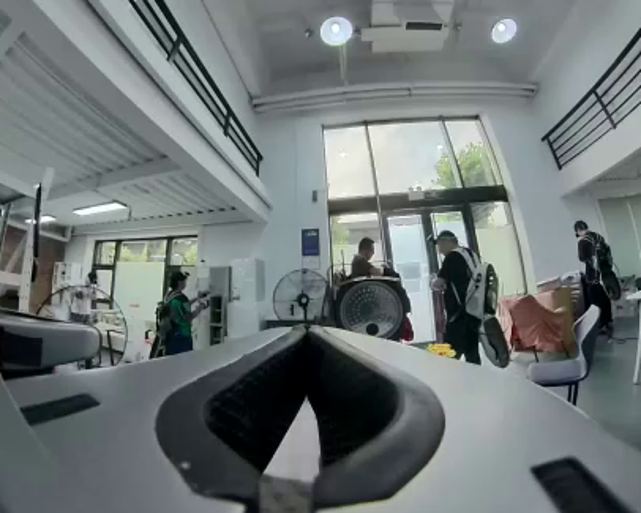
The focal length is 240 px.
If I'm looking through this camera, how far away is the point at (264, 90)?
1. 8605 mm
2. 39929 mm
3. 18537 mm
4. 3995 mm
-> 4. 3995 mm
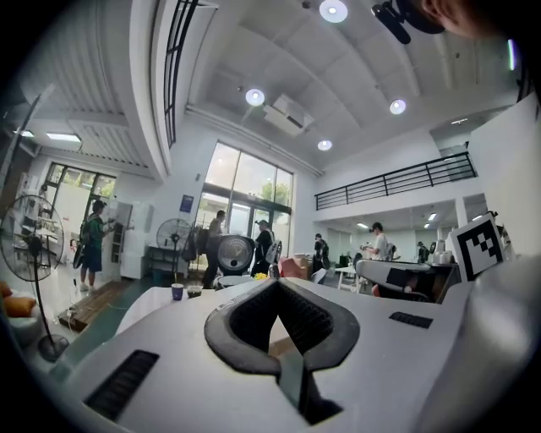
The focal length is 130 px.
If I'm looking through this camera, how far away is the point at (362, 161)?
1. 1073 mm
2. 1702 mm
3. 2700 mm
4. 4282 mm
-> 4. 4282 mm
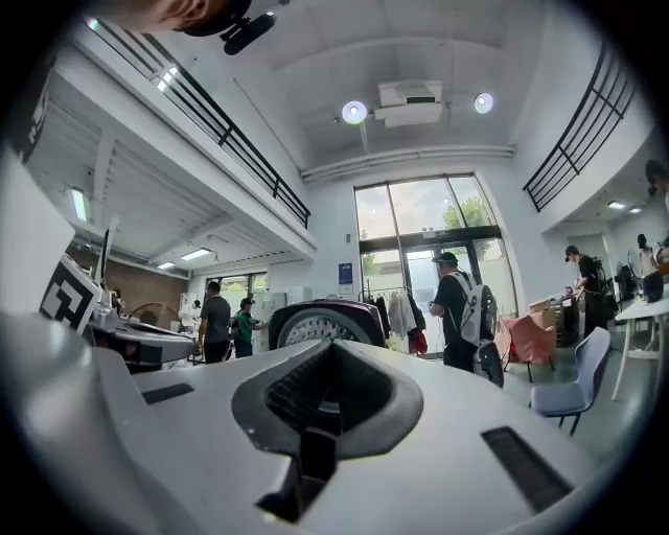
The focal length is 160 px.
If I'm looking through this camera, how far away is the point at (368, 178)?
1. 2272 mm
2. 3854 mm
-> 2. 3854 mm
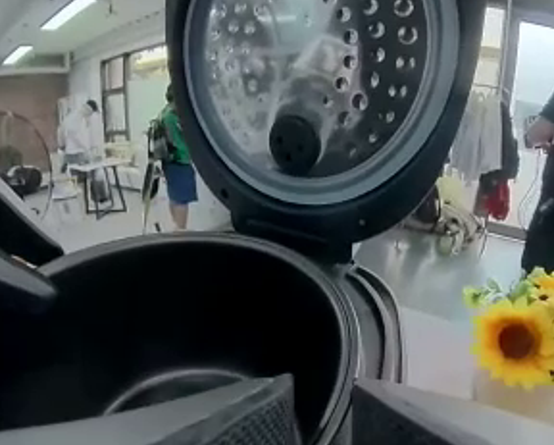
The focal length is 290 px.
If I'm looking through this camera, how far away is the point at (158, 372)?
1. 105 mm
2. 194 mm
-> 2. 194 mm
